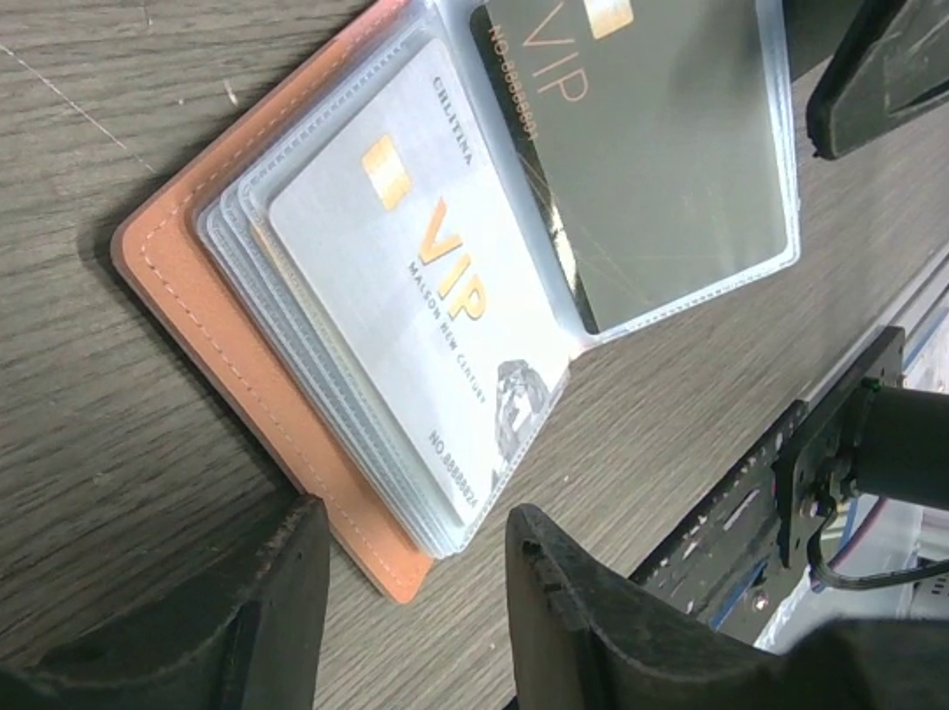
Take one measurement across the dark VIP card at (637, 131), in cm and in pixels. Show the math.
Physical span: about 5.2 cm
Opposite edges: (526, 174), (769, 82)
Span in the image = sqrt((769 - 526)^2 + (174 - 82)^2) = 260 px
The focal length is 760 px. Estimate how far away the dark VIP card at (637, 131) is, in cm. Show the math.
Distance = focal length * physical span / span in the image = 760 * 5.2 / 260 = 15.2 cm
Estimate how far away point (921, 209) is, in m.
0.500
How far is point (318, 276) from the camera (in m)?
0.126
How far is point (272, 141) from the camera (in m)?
0.122
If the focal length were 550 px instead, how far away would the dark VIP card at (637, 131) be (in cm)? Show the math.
Distance = focal length * physical span / span in the image = 550 * 5.2 / 260 = 11.0 cm
